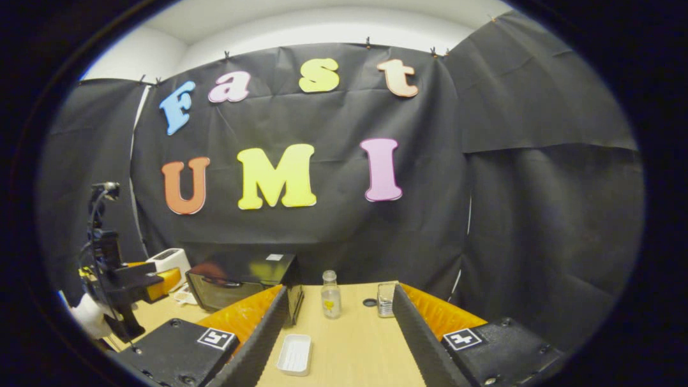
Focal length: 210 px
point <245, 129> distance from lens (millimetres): 842
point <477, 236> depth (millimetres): 802
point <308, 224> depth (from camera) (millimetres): 861
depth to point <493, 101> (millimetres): 603
